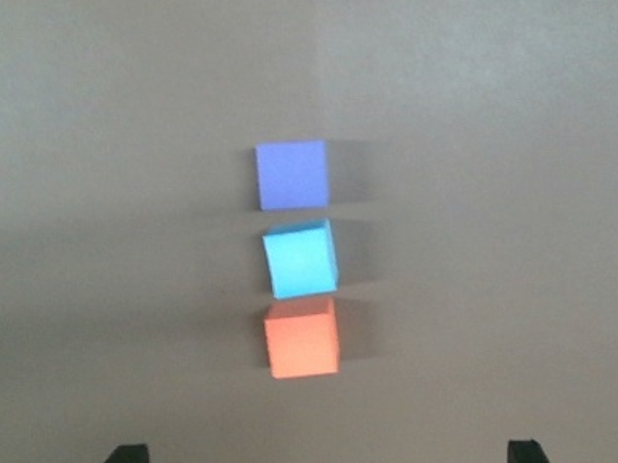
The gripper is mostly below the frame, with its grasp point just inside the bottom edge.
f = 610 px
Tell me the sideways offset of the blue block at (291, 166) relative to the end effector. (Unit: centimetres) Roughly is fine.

Left 6 cm

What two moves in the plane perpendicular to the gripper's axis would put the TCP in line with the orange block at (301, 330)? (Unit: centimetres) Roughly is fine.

Left 5 cm and down 8 cm

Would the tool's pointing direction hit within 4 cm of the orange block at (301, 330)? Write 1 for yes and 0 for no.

0

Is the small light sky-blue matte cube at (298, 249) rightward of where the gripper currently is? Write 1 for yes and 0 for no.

0

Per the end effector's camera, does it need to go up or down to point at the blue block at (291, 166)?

Up

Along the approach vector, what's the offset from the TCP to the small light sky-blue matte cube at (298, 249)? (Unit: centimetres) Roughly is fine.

42 cm

